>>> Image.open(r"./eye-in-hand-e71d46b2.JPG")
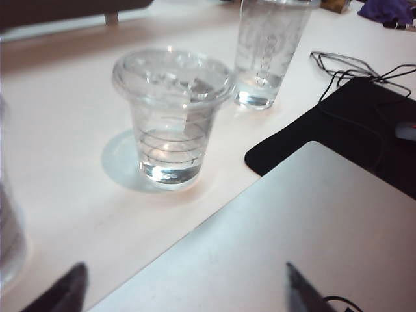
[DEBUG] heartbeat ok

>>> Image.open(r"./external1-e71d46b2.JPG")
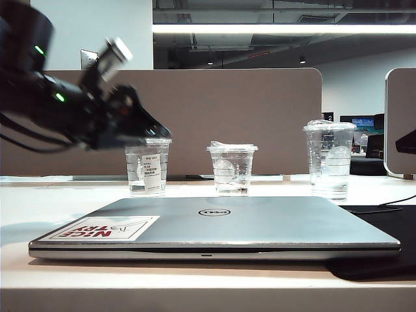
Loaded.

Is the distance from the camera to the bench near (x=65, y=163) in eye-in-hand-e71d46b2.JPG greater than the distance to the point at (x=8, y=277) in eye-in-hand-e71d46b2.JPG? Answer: Yes.
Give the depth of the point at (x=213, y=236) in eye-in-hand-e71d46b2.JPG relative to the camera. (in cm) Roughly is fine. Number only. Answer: 22
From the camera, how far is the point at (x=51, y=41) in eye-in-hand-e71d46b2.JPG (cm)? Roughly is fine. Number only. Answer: 49
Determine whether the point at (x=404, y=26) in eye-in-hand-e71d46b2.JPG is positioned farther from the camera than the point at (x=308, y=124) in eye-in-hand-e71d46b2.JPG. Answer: Yes.
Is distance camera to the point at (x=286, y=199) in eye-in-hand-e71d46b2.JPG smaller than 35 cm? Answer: Yes.
